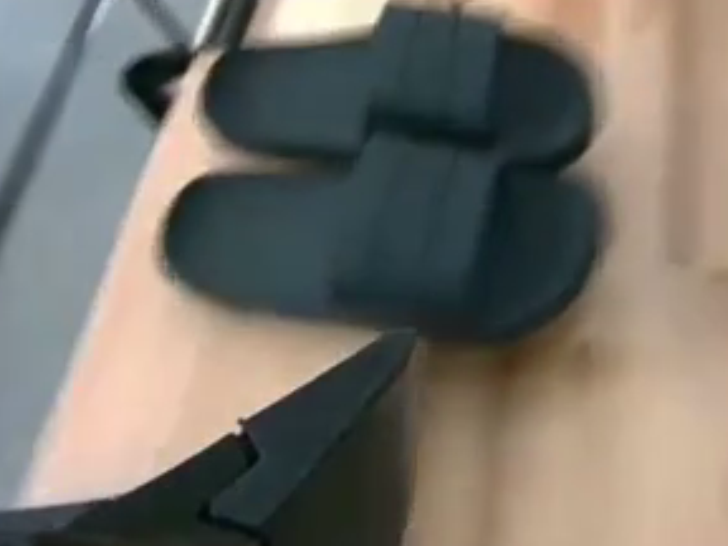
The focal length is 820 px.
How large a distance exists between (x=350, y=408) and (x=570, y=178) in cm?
33.9

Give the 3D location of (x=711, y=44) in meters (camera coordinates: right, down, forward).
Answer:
(0.219, -0.145, 0.482)

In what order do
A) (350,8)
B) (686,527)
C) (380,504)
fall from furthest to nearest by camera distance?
(350,8)
(686,527)
(380,504)

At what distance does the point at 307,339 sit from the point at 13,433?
139.0 cm

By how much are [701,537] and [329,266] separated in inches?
8.70

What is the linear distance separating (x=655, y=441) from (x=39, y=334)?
156.4 centimetres

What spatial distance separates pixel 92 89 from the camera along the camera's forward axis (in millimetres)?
2026

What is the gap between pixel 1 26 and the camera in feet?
7.39

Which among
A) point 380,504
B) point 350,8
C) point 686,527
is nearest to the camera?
point 380,504

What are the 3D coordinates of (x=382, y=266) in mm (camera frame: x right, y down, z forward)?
(10, -3, 390)

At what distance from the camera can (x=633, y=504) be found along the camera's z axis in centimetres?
39.0

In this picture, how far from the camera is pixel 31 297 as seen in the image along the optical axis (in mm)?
1812

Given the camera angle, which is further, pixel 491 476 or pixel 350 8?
pixel 350 8

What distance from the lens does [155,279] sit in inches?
19.96

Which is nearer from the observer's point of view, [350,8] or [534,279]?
[534,279]

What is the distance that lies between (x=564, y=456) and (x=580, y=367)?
0.05 metres

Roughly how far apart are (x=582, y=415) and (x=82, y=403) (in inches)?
10.67

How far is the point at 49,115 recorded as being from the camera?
2036 mm

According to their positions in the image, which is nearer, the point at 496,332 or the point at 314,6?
the point at 496,332

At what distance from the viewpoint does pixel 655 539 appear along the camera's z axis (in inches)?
14.92

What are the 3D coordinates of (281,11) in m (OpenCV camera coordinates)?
(-0.060, -0.199, 0.634)

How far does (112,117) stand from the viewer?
1959 millimetres

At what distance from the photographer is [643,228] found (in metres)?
0.45
